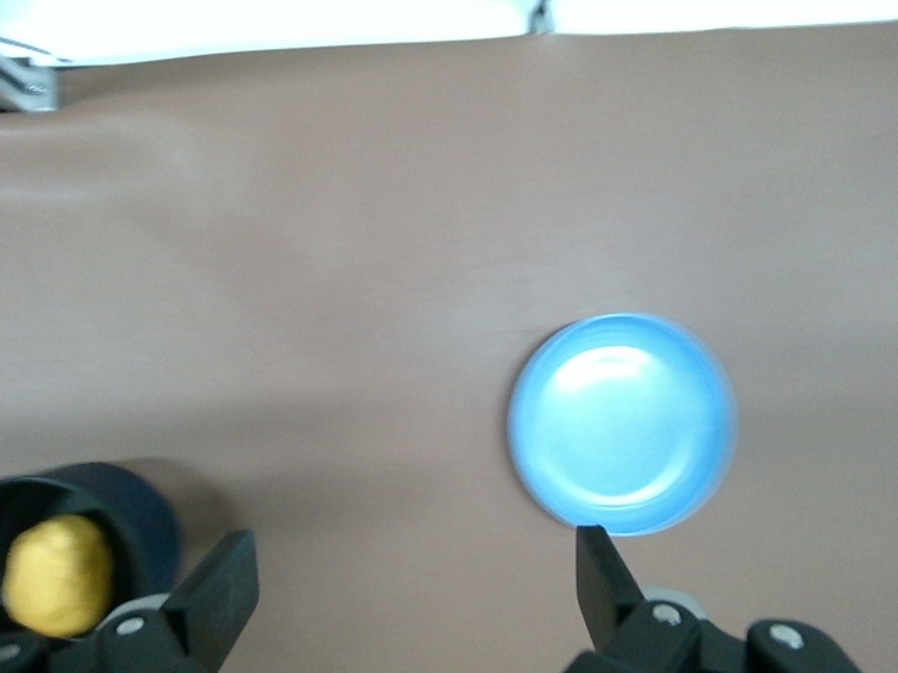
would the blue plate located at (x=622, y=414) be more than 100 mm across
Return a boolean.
true

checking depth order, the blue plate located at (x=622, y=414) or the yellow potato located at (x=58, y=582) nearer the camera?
the yellow potato

